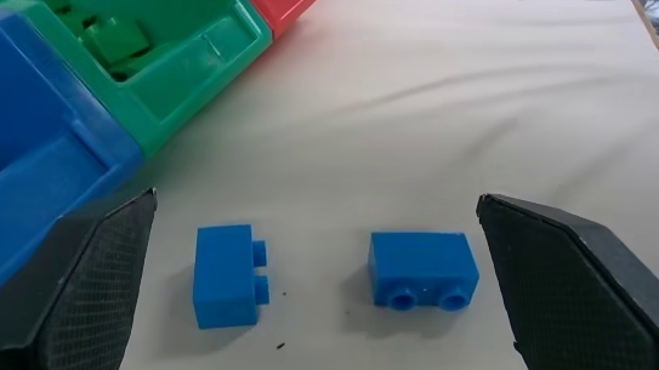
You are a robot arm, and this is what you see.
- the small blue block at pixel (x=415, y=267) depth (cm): 15.0
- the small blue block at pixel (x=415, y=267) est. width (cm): 2.4
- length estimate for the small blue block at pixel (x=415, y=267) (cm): 3.3
